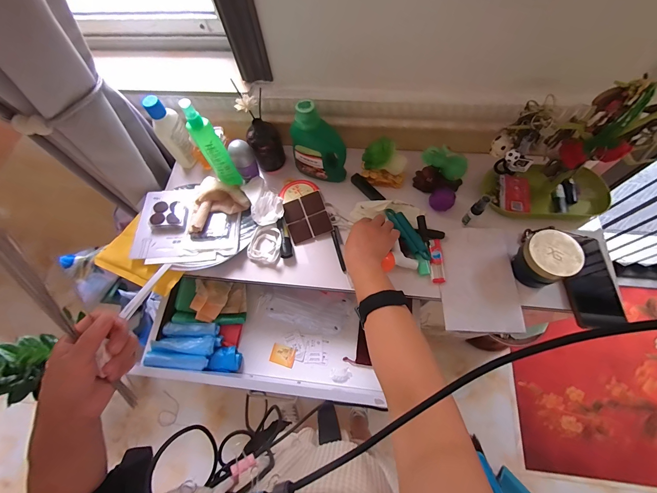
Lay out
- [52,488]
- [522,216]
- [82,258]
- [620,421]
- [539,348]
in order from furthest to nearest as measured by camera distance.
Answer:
[620,421] → [82,258] → [522,216] → [52,488] → [539,348]

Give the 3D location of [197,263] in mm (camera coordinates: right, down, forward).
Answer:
(-249, 32, 541)

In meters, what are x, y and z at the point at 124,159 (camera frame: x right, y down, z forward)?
(-0.402, -0.170, 0.561)

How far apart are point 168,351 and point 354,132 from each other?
0.57m

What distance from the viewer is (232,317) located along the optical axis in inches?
24.13

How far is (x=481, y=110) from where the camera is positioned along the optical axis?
53.4 centimetres

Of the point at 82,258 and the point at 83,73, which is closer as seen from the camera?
the point at 83,73

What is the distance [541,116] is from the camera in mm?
397

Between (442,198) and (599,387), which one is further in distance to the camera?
(599,387)

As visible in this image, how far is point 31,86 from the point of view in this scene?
1.274 feet

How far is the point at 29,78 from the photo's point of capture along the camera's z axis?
381 millimetres

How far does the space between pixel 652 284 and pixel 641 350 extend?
34.9 cm

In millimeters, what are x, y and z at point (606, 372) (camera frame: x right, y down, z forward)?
(1216, 551, 1248)

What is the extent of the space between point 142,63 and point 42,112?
26.7 cm

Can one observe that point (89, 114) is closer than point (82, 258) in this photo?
Yes

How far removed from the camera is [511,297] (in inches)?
19.77

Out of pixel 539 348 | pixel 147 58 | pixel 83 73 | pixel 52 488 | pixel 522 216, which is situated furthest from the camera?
pixel 147 58

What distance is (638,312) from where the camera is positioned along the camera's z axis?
4.431 ft

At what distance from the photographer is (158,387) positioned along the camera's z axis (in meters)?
1.34

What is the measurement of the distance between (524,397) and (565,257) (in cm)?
110.0

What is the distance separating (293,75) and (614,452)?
1.80 m

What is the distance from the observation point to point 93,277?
31.64 inches
